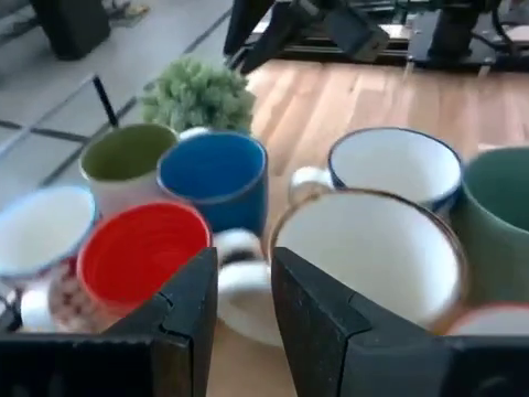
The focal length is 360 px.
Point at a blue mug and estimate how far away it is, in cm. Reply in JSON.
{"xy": [212, 170], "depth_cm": 32.0}
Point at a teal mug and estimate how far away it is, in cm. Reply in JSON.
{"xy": [506, 210], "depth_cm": 26.0}
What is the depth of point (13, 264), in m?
0.253
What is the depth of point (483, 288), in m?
0.243
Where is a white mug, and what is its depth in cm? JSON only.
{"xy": [388, 159], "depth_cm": 25.3}
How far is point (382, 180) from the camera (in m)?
0.240
